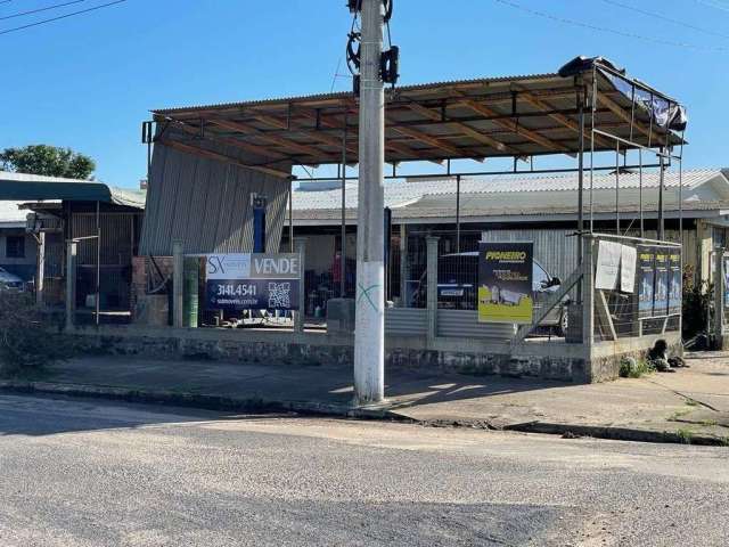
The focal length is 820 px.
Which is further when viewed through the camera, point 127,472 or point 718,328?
point 718,328

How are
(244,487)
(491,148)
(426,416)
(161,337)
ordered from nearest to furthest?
(244,487) < (426,416) < (161,337) < (491,148)

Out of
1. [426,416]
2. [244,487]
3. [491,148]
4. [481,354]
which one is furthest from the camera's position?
[491,148]

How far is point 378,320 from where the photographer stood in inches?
442

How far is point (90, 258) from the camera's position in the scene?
2089 centimetres

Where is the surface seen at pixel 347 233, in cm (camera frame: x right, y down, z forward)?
(-57, -139, 2814)

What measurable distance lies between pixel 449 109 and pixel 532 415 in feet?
26.1

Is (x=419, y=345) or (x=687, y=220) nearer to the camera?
(x=419, y=345)

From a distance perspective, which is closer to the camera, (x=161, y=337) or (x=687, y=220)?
(x=161, y=337)

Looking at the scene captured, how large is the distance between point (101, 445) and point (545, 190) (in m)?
21.3

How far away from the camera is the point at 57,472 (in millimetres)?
7293

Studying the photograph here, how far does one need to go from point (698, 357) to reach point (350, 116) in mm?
8677

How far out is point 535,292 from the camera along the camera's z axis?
16344 mm

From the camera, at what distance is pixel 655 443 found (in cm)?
918

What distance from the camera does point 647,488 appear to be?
6824mm

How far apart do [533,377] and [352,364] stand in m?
3.31

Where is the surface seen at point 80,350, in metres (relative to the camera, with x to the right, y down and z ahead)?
(-5.90, 1.60, 17.05)

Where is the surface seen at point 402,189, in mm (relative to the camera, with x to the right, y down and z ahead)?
(1520, -3335, 32688)

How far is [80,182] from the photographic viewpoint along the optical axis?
62.0ft

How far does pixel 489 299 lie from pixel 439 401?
2.62 meters

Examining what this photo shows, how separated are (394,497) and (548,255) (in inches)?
687

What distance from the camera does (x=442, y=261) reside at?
14656 mm

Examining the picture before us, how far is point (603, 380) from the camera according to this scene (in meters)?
13.0
